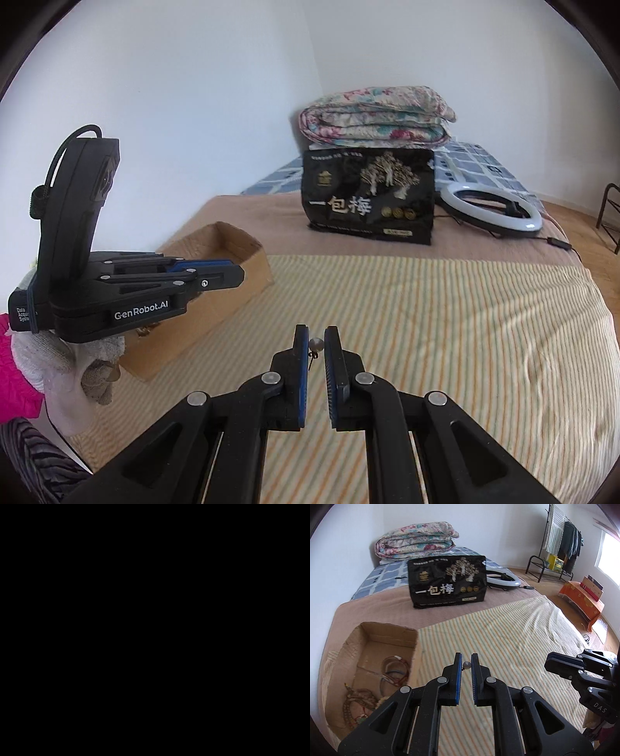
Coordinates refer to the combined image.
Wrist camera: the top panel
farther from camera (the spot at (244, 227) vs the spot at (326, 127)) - The spot at (326, 127)
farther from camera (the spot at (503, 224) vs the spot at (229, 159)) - The spot at (229, 159)
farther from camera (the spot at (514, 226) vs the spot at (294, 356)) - The spot at (514, 226)
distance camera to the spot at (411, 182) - 33 cm
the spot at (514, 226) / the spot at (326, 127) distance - 97 cm
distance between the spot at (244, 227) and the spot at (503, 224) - 53 cm
